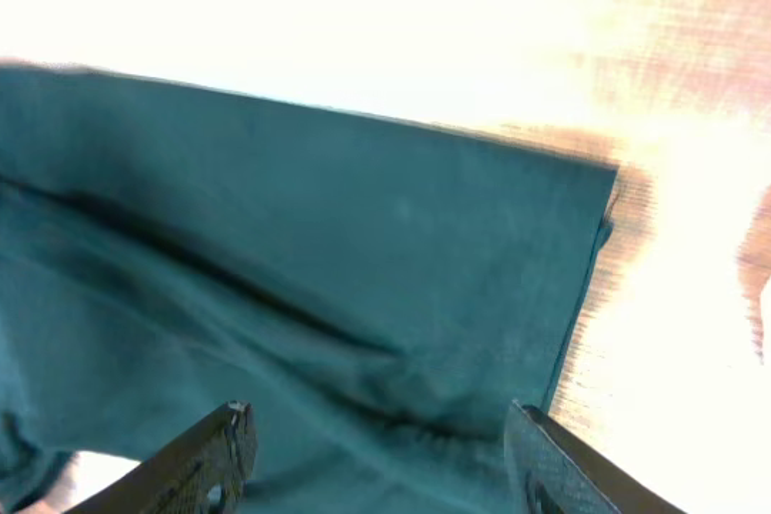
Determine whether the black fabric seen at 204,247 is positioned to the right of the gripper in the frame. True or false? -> false
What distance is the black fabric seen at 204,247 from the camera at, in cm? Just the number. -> 29.1
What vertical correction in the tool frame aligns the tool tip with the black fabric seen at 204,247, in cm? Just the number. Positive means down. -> 4.5
